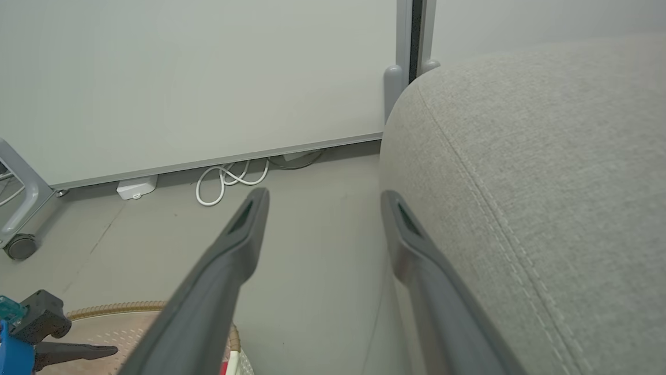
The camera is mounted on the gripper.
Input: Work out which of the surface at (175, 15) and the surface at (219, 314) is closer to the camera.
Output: the surface at (219, 314)
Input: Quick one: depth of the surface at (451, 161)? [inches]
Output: about 8.4 inches
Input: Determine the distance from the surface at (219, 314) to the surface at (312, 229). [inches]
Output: about 21.5 inches
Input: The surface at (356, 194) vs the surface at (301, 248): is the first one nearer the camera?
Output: no
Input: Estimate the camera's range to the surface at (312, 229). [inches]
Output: about 24.0 inches
